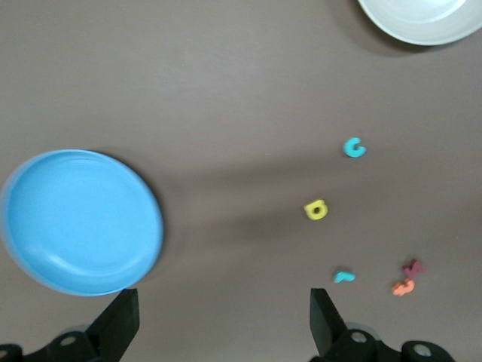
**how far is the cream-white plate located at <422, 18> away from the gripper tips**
I estimate 38.4 centimetres.

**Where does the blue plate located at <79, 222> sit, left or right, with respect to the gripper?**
Left, I think.

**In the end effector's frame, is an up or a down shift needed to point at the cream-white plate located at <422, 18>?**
The gripper should go up.

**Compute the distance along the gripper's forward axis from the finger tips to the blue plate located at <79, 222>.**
The blue plate located at <79, 222>: 22.2 centimetres.

